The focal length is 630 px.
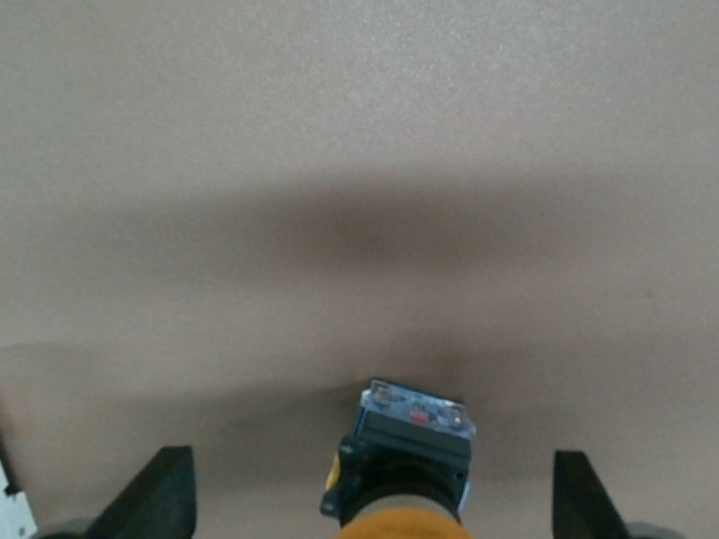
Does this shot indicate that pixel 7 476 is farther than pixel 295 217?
Yes

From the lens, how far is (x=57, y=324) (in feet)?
0.702

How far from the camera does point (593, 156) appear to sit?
7.38 inches

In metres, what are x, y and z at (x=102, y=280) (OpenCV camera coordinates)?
(-0.082, 0.003, 0.209)

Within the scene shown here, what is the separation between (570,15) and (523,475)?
15.1 centimetres

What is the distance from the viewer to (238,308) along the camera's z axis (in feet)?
0.682

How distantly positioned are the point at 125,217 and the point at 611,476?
7.17 inches

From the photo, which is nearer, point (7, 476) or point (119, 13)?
point (119, 13)

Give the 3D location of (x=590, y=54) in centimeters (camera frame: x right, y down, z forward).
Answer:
(7.0, -6.5, 18.1)

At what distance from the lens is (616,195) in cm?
18.9

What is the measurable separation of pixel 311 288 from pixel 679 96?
0.426ft

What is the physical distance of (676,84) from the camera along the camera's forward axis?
18.1 centimetres

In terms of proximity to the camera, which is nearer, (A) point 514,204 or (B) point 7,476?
(A) point 514,204

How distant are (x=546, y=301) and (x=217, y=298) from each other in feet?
0.348

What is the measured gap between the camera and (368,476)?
0.171 metres

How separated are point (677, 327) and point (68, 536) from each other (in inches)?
6.95

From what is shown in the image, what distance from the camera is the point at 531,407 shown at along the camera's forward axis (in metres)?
0.207

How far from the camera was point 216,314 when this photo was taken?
20.9 cm

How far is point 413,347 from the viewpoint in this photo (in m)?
0.206

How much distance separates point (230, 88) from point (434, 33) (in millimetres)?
64

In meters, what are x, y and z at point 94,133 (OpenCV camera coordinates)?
(-0.081, -0.042, 0.199)
